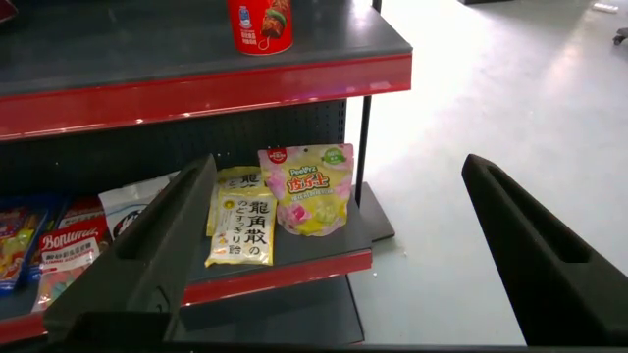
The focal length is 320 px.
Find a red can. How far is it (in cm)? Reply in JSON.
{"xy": [260, 18], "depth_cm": 31.6}
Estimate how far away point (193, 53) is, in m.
0.347
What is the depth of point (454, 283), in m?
1.240
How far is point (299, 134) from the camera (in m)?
0.795
